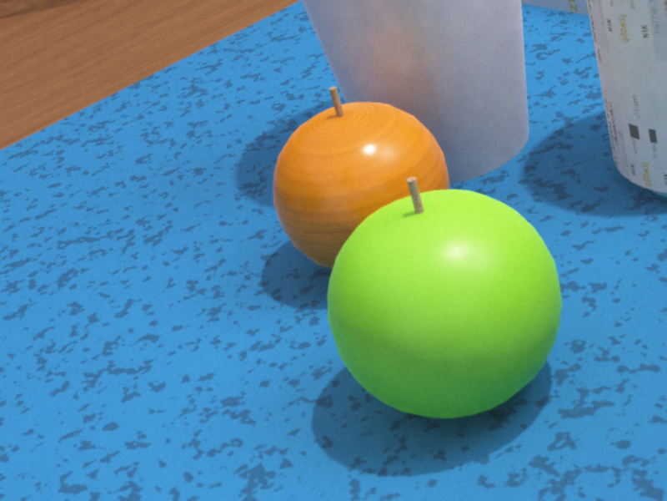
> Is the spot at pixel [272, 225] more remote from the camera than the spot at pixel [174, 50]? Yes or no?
no
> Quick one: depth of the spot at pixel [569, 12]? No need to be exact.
In camera coordinates, the spot at pixel [569, 12] has a depth of 23 inches.
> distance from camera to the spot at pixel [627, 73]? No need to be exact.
From the lens, the spot at pixel [627, 73] is about 16 inches away.
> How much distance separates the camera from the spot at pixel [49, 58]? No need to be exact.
The camera sees the spot at pixel [49, 58] at a depth of 111 inches.
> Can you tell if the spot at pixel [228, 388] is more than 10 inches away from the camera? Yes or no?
yes
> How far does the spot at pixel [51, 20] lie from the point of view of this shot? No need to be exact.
Judging by eye, the spot at pixel [51, 20] is 120 inches from the camera.
